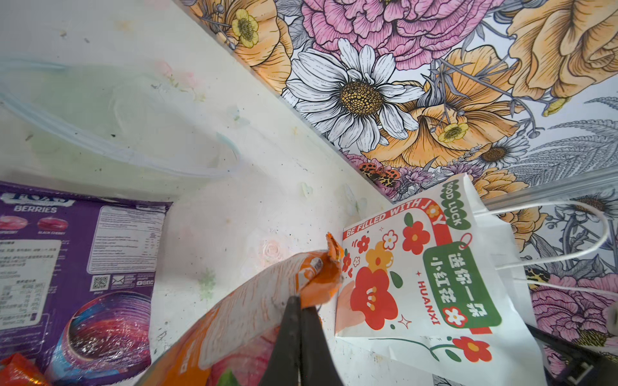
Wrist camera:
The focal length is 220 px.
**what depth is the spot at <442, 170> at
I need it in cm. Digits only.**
65.6

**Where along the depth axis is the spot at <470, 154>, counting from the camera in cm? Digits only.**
59.3

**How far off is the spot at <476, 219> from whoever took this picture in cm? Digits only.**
27.9

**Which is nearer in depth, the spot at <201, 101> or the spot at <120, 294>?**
spot at <120, 294>

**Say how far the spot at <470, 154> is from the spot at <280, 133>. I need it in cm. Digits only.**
52.4

